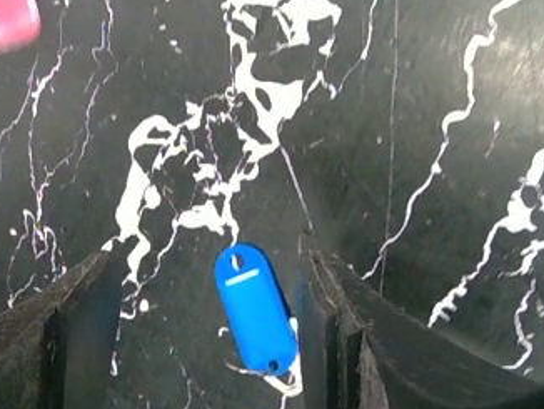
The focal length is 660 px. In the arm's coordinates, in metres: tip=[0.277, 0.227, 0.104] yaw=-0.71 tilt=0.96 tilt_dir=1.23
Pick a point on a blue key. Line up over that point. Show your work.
Blue key: at (259, 316)
Going straight down, the gripper lands at: (327, 235)
Offset right in the image ≈ -0.023 m
Offset up in the image ≈ -0.029 m
Image right, in the arm's axes = (cos(yaw), sin(yaw)) = (cos(-0.71), sin(-0.71)) = (0.758, -0.652)
Image up, in the arm's axes = (-sin(yaw), cos(yaw)) = (0.652, 0.758)
Move = offset right * image right + offset up * image up = -0.023 * (0.758, -0.652) + (-0.029) * (0.652, 0.758) = (-0.036, -0.007) m
Goal = tip + move = (0.277, 0.227) + (-0.036, -0.007) = (0.241, 0.220) m
Length of the move = sqrt((-0.036)^2 + (-0.007)^2) = 0.037 m
Lined up before moving (within 0.02 m)? 0.037 >= 0.02, so no
